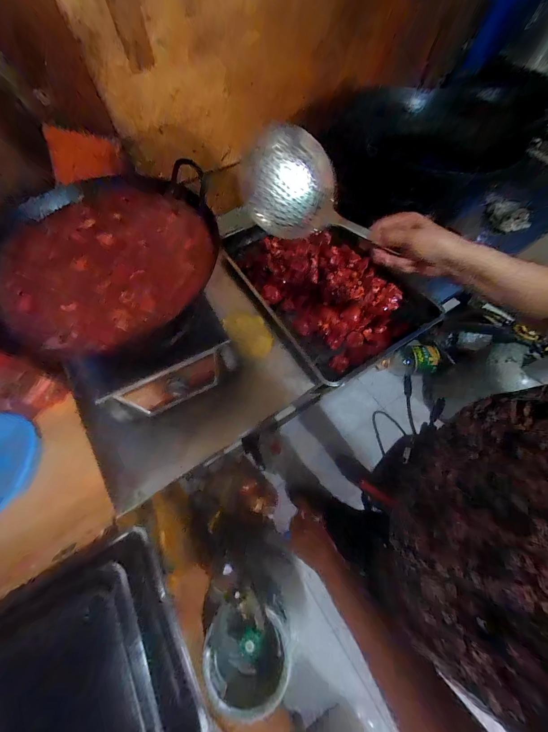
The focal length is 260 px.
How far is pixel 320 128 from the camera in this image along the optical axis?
85.3 cm

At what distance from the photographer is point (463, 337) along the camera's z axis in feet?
4.783

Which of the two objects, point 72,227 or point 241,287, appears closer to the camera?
point 72,227

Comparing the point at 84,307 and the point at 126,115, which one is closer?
the point at 84,307

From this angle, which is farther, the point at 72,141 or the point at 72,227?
the point at 72,141

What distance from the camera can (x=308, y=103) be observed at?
73.0 cm

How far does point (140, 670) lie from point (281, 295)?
2.884 feet

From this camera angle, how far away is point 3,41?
0.490 metres

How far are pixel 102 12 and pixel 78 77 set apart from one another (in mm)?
121

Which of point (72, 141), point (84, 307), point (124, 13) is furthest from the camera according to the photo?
point (72, 141)

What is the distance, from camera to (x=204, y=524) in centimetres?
95.8

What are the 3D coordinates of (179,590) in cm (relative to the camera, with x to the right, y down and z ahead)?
(-32.8, 77.6, 89.5)

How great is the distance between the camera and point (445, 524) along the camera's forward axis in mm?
233

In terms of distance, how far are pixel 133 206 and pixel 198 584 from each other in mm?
1186

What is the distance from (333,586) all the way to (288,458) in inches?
34.38

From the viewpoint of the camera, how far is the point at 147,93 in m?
0.606

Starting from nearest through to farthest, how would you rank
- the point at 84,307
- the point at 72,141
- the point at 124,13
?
the point at 84,307, the point at 124,13, the point at 72,141

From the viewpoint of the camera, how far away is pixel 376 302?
0.726m

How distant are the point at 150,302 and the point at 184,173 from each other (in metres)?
0.285

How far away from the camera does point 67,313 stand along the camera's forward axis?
45.3 centimetres

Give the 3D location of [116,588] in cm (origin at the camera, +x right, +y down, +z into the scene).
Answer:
(-34.0, 48.0, 55.8)

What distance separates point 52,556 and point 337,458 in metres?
1.106

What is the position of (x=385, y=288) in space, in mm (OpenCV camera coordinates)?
(324, -225, 749)
